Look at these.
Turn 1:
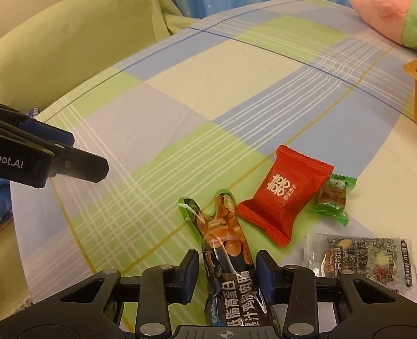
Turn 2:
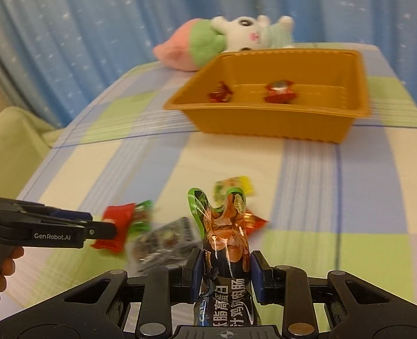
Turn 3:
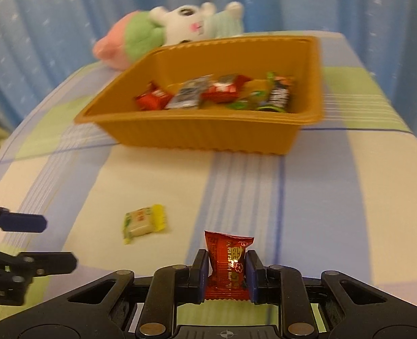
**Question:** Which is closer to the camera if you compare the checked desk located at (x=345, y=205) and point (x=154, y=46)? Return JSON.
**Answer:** {"result": "checked desk located at (x=345, y=205)"}

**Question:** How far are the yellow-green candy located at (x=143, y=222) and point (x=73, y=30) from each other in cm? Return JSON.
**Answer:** {"result_cm": 81.5}

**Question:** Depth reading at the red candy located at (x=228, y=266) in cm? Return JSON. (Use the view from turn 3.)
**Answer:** {"result_cm": 13.1}

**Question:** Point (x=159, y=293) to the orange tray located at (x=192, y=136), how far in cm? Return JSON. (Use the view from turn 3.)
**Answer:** {"result_cm": 20.1}

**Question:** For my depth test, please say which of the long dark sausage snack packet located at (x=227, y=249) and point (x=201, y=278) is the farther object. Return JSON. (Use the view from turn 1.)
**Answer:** {"result": "point (x=201, y=278)"}

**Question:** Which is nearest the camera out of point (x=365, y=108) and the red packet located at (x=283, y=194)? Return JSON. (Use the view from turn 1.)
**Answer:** {"result": "red packet located at (x=283, y=194)"}

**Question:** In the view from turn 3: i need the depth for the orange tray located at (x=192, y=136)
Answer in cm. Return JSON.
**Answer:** {"result_cm": 26.0}

